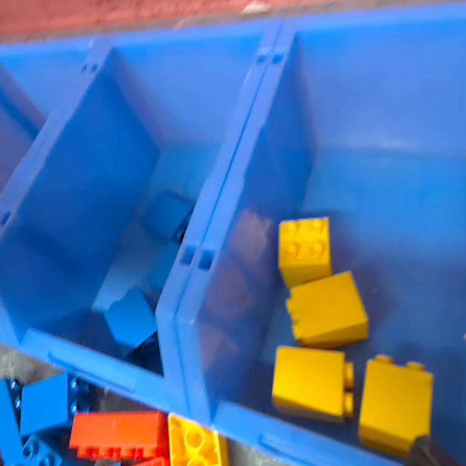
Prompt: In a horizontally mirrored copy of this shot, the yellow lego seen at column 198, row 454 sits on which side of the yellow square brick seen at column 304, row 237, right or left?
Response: Right.

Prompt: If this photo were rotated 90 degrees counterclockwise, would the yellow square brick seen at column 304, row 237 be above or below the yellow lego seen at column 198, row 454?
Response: Above.

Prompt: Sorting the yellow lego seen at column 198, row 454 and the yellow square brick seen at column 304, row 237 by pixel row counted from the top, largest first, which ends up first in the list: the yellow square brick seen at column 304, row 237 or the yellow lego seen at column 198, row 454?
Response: The yellow lego.

